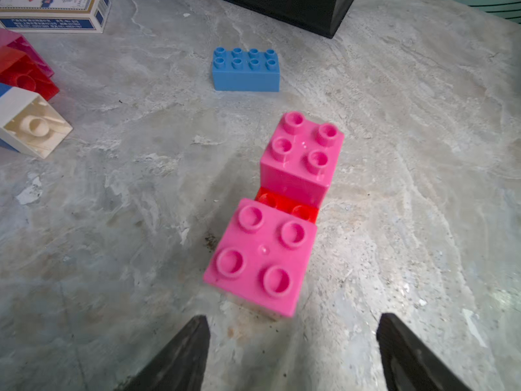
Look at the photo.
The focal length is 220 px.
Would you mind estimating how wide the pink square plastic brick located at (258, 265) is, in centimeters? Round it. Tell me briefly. Just about 3 cm.
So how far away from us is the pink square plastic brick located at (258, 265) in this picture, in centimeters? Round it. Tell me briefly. Depth: 7 cm.
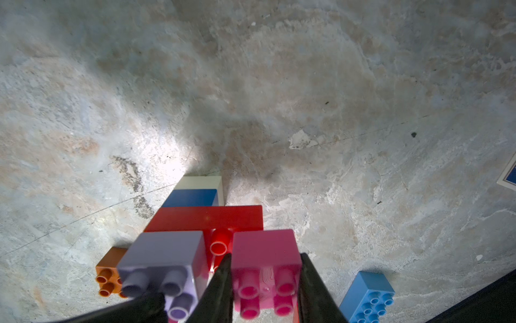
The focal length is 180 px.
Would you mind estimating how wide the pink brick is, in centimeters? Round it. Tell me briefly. Just about 3 cm.
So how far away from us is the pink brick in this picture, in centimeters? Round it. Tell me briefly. Depth: 8 cm.
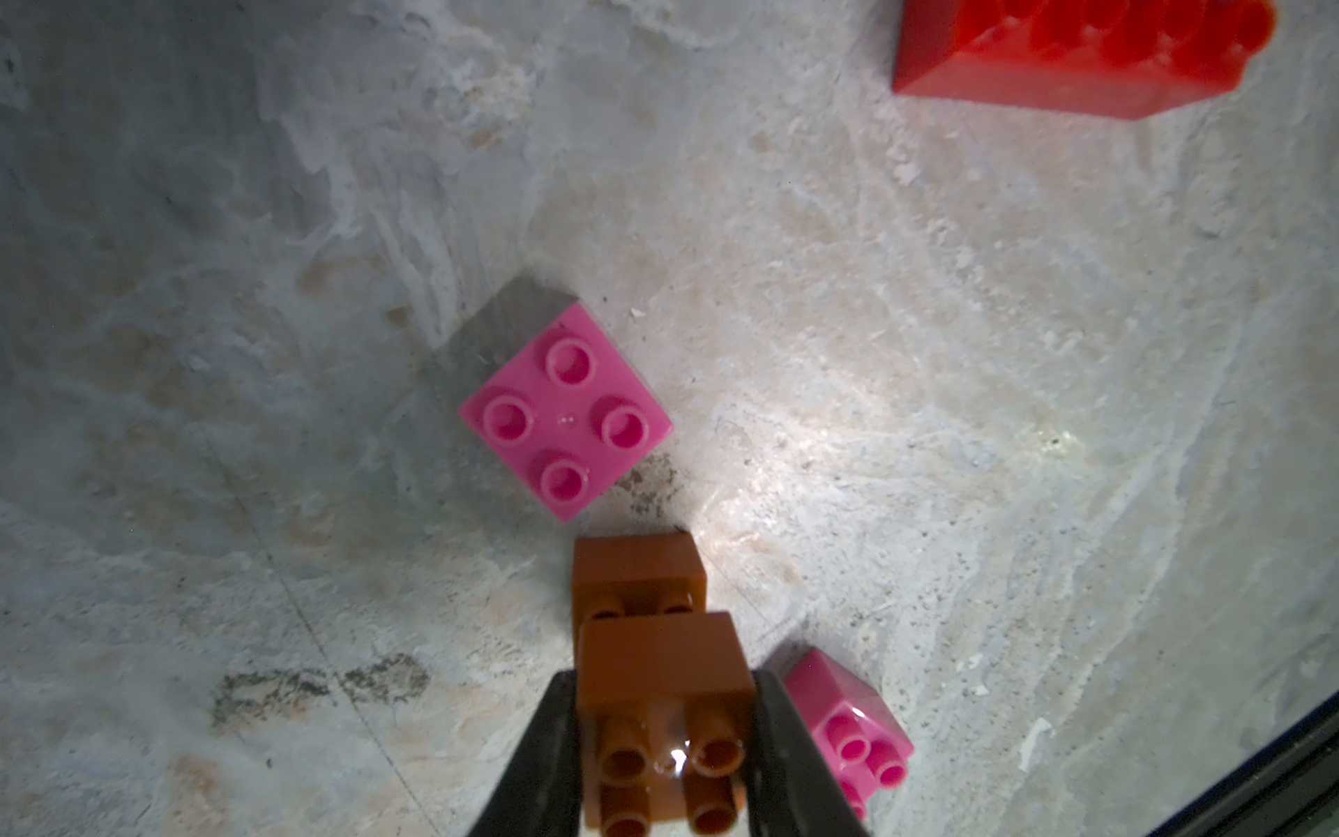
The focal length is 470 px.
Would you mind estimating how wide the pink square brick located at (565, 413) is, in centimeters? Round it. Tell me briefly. Just about 3 cm.
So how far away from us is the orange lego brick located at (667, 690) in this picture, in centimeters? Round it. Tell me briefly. Depth: 8 cm.
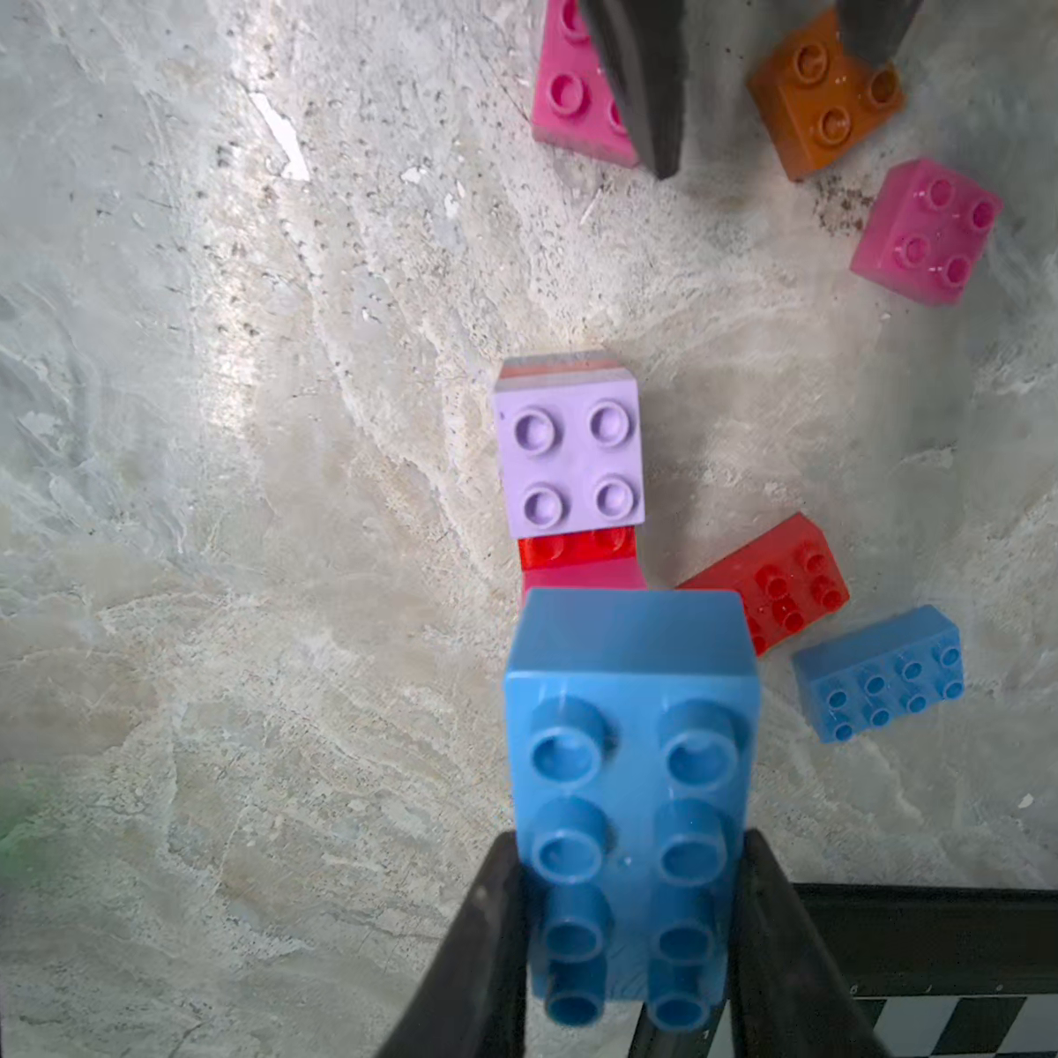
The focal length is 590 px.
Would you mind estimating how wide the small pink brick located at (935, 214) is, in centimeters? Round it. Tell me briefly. Just about 4 cm.
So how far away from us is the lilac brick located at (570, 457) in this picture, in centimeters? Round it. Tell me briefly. Depth: 15 cm.
